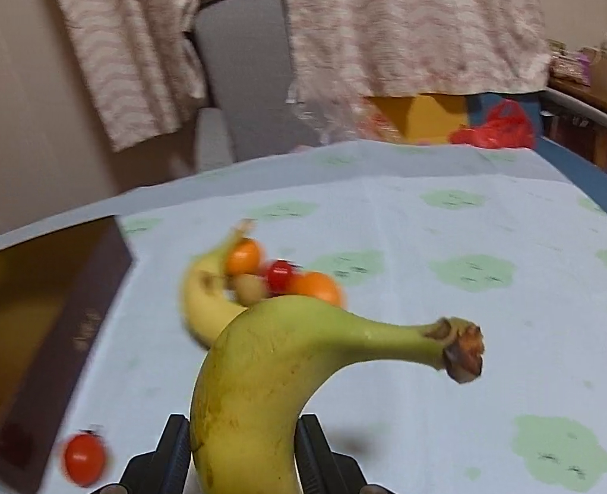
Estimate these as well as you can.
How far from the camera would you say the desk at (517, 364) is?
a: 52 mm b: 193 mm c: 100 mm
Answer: b
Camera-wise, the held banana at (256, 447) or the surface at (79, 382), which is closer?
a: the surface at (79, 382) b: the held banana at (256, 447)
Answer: b
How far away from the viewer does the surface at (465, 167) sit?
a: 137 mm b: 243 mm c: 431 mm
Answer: c
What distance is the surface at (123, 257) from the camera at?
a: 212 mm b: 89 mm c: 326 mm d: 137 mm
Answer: c
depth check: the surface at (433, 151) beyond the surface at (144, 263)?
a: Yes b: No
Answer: a
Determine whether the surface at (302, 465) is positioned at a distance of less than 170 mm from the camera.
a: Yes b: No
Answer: a
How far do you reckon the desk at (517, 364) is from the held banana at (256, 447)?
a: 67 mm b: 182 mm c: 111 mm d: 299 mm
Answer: b
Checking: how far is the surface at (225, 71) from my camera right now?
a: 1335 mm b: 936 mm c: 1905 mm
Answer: b
